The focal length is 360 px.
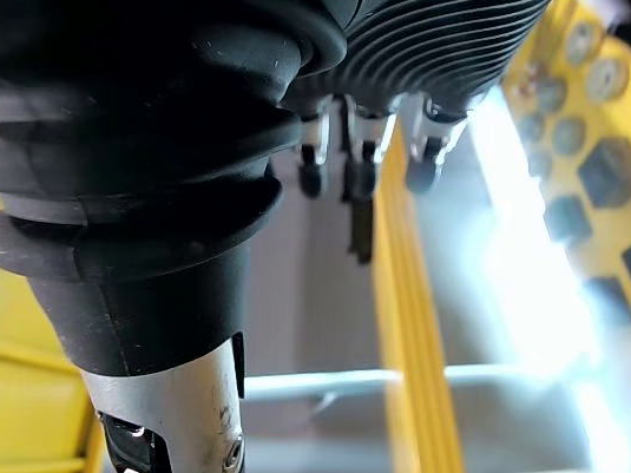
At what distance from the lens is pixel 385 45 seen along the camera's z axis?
0.285 ft

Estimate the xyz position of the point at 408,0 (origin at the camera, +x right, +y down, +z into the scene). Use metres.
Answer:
(0.019, -0.049, 0.073)

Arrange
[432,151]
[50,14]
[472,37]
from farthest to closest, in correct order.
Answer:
[432,151] → [472,37] → [50,14]

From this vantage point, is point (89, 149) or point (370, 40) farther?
point (370, 40)

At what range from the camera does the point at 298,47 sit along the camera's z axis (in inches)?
2.42

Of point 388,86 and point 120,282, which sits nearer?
point 120,282

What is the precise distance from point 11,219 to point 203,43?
1.59 inches

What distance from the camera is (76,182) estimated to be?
4.7 cm

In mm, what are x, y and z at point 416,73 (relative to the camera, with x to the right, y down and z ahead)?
(29, -46, 100)

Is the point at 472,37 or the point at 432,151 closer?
the point at 472,37

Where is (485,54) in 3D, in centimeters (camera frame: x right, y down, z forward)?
(4.5, -4.8, 9.4)

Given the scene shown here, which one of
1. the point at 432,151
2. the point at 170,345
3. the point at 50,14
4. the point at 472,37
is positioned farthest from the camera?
the point at 432,151

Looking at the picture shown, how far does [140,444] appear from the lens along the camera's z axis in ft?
0.226

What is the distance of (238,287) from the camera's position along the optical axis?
2.75 inches

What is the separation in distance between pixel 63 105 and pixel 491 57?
10.0cm

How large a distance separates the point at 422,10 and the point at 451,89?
0.038m

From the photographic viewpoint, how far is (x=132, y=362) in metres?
0.062

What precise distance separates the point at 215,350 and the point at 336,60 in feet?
0.199

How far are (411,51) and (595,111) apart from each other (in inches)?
32.29

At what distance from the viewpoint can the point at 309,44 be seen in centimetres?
6.2

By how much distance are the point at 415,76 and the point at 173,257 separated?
84 mm

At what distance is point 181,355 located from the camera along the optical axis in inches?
2.53

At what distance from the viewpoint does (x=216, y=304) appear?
0.065 metres
